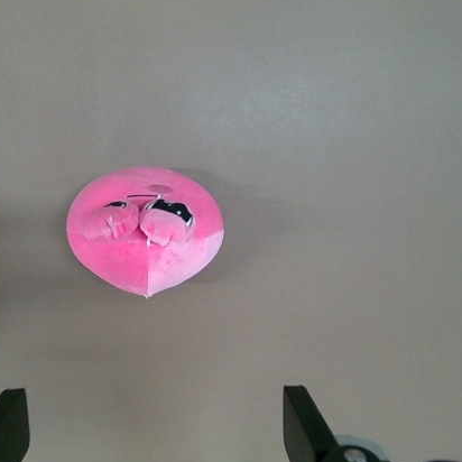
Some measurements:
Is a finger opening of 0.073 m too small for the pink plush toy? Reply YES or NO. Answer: YES.
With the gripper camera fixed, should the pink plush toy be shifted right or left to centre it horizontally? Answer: Right.
